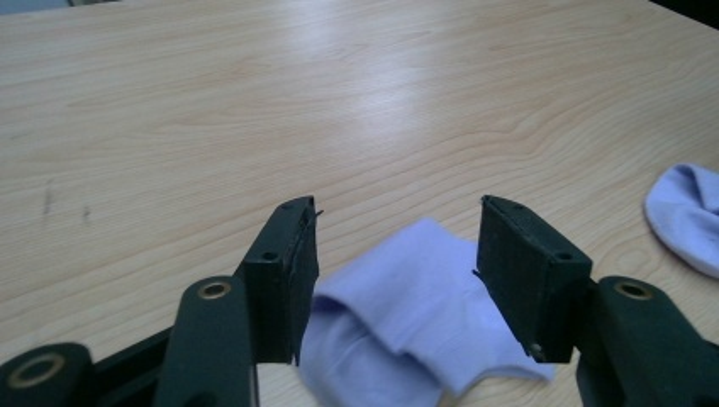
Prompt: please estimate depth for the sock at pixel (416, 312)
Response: about 170 millimetres

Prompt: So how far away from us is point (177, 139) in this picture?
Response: about 258 millimetres

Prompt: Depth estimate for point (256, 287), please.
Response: about 72 millimetres

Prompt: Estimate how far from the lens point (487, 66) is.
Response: about 339 millimetres

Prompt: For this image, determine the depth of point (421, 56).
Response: about 346 millimetres

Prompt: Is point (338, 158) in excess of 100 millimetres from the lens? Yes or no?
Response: yes

